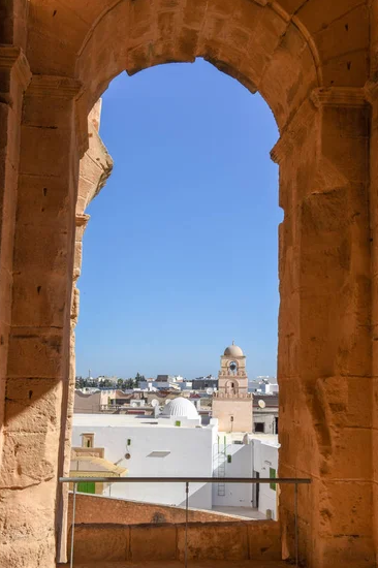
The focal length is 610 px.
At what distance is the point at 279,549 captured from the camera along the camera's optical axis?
5.31 metres

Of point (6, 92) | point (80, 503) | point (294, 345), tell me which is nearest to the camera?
point (6, 92)

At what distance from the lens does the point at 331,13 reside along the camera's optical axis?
496 cm

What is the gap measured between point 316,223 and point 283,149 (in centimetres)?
108

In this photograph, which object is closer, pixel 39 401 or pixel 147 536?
pixel 39 401

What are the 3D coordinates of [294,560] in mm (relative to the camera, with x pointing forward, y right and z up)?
(5013, 866, -2258)

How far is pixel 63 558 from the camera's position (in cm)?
591

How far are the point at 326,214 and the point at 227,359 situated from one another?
3962 centimetres

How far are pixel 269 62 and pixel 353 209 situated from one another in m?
1.82

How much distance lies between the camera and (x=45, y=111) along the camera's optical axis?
4.59 meters

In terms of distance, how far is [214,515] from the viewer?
44.7 ft

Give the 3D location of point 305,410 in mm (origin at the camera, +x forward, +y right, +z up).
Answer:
(4927, 937, -1020)

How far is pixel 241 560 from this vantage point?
5.20 m

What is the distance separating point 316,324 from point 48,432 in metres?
2.26

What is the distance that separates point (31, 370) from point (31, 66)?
7.47 feet

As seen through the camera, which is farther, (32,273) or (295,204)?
(295,204)

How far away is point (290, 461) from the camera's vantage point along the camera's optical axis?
17.7ft

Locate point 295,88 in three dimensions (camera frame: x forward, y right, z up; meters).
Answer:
(5.47, 0.97, 1.77)

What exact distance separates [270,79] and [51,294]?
10.2 ft

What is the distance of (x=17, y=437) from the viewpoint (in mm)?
4244

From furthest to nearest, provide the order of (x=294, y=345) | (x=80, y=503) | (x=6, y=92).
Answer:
(x=80, y=503) > (x=294, y=345) > (x=6, y=92)

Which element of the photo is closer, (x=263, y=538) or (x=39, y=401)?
(x=39, y=401)

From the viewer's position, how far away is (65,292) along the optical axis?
4.47 metres
